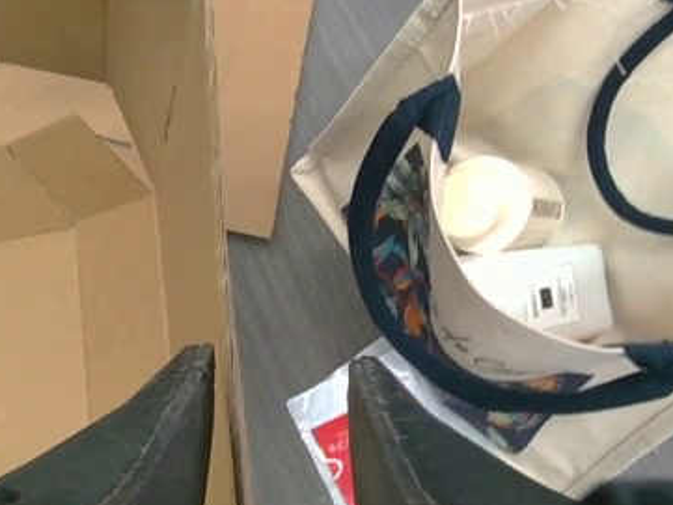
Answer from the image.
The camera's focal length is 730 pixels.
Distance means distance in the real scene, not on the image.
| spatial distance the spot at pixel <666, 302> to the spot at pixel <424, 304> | 0.199 metres |
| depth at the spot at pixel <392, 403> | 0.112 metres |
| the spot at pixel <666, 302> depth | 0.555 metres |
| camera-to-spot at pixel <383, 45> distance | 0.684 metres |
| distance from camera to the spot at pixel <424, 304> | 0.489 metres |
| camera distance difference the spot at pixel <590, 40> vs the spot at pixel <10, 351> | 0.095 metres |
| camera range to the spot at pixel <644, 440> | 0.457 metres |
